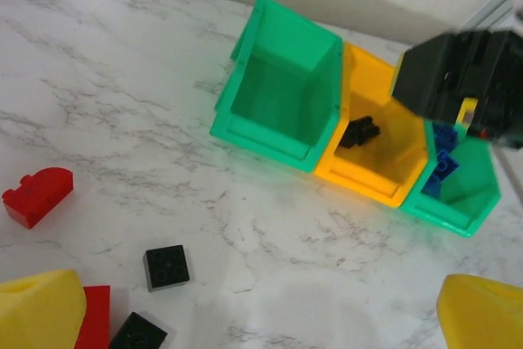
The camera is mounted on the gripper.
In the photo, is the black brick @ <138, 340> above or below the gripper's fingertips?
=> below
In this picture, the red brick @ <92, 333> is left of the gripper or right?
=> left
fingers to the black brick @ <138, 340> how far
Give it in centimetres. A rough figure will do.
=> 21 centimetres
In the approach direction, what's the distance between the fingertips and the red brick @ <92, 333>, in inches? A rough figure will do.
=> 3 inches
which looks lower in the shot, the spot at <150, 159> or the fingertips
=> the fingertips
